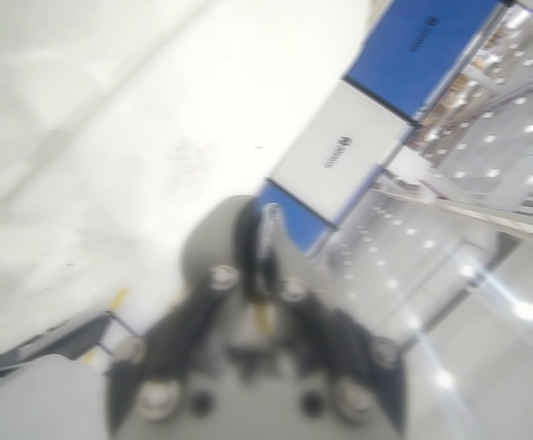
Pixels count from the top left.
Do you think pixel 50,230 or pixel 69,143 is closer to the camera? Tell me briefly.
The nearer one is pixel 69,143.
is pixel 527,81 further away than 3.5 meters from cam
Yep
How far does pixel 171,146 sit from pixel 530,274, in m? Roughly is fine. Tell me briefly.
It comes to 9.6 meters.
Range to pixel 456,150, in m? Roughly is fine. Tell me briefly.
That's 9.7 meters.
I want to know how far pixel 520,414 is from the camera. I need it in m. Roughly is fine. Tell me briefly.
Around 5.4 meters.
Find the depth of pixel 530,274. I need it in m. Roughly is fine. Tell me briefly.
Maybe 6.5 meters.
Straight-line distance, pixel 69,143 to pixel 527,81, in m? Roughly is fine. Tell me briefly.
Around 11.4 meters.
